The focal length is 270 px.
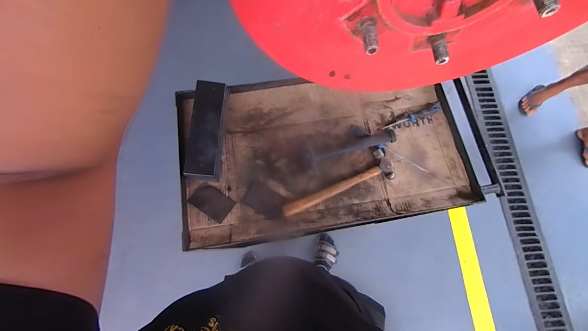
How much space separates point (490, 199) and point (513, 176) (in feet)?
0.655

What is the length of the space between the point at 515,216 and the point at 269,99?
1.688 m

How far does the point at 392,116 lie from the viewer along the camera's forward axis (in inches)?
32.45

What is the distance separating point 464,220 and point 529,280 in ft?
1.470

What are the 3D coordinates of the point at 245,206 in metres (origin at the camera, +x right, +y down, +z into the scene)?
(-0.135, 0.113, 0.728)

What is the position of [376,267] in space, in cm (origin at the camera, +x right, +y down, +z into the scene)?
(43.8, 53.7, 140.4)

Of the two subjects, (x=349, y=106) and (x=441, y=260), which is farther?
(x=441, y=260)

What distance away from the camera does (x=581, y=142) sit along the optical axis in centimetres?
164.4

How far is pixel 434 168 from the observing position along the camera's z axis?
77.5 cm

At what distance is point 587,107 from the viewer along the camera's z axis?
5.634 feet

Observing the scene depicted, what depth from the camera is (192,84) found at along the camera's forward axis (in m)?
0.793

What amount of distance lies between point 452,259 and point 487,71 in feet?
4.184

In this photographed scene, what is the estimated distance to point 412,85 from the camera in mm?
310

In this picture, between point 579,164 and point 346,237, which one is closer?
point 346,237

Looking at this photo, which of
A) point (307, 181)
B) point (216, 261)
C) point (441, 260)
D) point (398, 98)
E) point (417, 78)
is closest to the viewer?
point (417, 78)

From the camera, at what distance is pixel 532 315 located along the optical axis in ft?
4.520

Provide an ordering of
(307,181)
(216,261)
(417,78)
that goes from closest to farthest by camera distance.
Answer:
(417,78) → (216,261) → (307,181)

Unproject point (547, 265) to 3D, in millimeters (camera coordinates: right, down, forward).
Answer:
(1371, 542, 1435)

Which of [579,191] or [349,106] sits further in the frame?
[579,191]

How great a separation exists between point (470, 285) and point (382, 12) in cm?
170.2

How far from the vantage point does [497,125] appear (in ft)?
5.559

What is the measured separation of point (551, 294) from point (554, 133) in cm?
106.2

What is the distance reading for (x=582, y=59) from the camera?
70.54 inches
